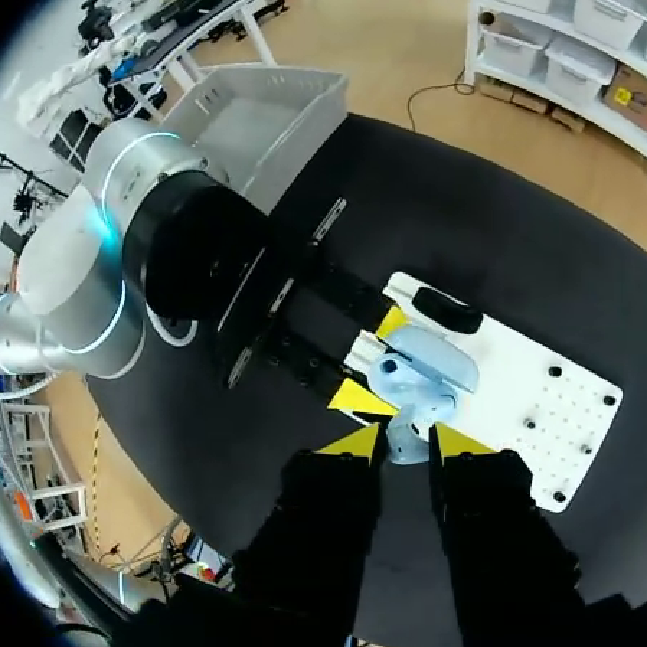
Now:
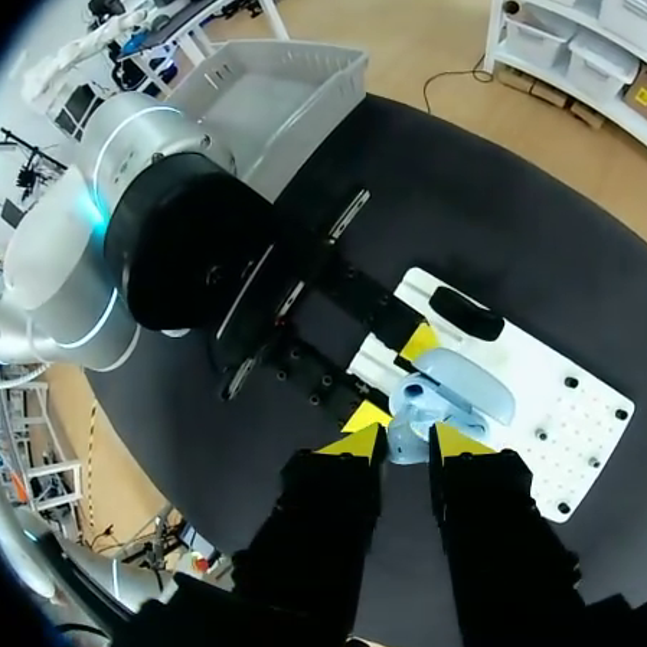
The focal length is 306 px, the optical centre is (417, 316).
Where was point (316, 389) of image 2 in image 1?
[305, 371]
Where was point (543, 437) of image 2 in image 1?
[532, 426]
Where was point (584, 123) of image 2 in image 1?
[566, 127]
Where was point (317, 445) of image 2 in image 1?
[317, 444]
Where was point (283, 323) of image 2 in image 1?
[275, 316]
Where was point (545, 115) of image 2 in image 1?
[527, 123]
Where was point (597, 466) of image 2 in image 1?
[589, 453]
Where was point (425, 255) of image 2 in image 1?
[408, 259]
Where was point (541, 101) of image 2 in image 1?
[522, 109]
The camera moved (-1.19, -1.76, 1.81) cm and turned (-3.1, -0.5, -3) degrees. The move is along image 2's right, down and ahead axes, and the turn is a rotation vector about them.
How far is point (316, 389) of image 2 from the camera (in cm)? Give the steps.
In image 1: (305, 371)
Lens distortion: too large to triangulate
Depth by eye ≈ 13.6 cm
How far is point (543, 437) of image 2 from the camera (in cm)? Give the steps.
In image 1: (532, 426)
Lens distortion: too large to triangulate
Depth by eye ≈ 26.4 cm
